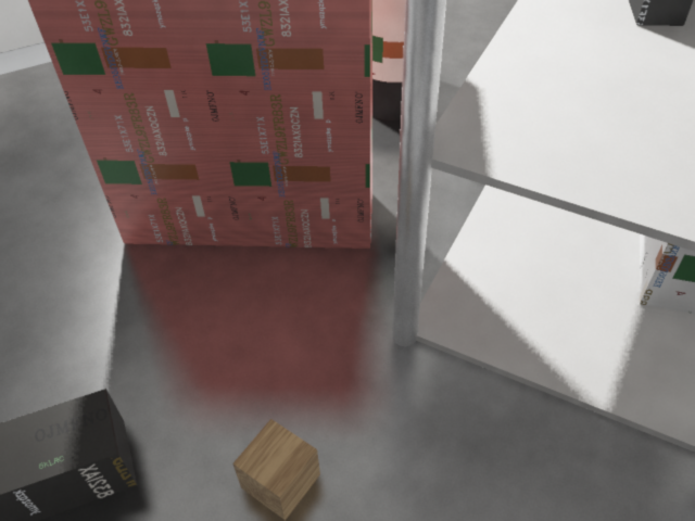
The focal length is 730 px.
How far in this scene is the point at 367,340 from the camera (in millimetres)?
486

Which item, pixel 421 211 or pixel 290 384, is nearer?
pixel 421 211

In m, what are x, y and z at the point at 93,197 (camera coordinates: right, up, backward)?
(-0.203, 0.051, -0.581)

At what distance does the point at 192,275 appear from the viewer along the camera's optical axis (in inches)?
20.72

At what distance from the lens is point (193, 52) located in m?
0.41

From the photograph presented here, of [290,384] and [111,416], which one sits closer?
[111,416]

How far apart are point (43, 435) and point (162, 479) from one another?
72mm

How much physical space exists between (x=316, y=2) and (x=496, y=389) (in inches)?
10.07

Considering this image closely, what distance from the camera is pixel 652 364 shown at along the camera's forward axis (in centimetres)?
46.2

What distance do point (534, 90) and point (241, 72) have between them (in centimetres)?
16.7

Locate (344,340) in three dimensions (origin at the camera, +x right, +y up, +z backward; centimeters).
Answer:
(-0.2, -5.3, -48.7)

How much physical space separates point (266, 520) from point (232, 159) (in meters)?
0.23

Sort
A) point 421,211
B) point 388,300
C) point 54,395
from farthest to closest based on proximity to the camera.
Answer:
1. point 388,300
2. point 54,395
3. point 421,211

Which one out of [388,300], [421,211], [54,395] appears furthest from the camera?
[388,300]

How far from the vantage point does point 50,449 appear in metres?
0.40

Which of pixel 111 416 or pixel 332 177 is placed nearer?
pixel 111 416

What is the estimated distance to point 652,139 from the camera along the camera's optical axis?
1.202ft

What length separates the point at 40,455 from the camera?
1.293ft

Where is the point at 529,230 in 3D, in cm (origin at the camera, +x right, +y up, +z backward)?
(13.5, 2.2, -53.8)

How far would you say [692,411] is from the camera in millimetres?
440

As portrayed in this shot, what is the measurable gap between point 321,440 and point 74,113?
0.25m

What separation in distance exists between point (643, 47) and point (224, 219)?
0.963 feet

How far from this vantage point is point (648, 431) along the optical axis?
0.44 metres
